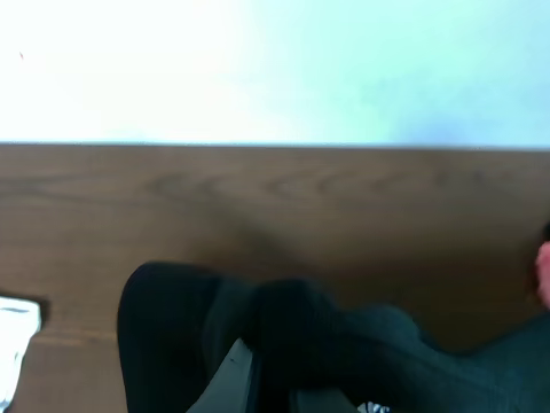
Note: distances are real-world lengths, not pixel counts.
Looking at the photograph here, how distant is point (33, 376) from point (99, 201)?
0.26 meters

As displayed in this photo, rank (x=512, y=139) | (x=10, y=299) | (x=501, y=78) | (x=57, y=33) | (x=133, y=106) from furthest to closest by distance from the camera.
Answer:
(x=512, y=139)
(x=501, y=78)
(x=133, y=106)
(x=57, y=33)
(x=10, y=299)

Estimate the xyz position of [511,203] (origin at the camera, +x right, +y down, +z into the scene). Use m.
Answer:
(0.455, -0.005, 0.718)

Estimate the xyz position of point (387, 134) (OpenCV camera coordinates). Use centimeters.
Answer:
(22.1, -14.1, 73.4)

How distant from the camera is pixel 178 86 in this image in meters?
0.58

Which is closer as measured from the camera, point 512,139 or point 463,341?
point 463,341

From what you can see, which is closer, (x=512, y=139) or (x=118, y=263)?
(x=118, y=263)

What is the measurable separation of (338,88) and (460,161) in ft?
1.06

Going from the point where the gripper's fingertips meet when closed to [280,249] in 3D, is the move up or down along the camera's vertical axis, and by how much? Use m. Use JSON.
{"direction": "down", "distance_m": 0.033}

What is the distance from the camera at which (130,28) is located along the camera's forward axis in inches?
19.71

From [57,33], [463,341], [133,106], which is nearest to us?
[57,33]

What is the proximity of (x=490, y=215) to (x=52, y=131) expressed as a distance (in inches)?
31.25

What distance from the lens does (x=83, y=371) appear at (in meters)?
0.44

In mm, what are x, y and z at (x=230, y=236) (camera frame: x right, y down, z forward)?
(-69, 48, 583)

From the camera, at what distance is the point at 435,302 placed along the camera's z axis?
56.8 cm

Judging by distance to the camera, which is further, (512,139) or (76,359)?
(512,139)

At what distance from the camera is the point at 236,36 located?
20.92 inches

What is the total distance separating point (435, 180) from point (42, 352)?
2.283 ft

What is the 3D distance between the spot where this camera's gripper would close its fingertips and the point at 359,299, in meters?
0.48

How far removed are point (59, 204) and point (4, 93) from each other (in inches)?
7.30

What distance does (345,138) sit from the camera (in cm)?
72.7

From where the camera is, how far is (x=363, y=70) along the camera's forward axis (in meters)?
0.61

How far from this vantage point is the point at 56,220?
0.55 meters

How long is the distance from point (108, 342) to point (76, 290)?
8.8 centimetres

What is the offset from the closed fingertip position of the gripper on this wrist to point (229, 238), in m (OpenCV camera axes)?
(-0.068, 0.015, 0.486)

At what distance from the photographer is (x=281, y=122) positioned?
0.67 meters

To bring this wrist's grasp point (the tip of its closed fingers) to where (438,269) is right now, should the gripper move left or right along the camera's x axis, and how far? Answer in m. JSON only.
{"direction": "right", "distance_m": 0.267}
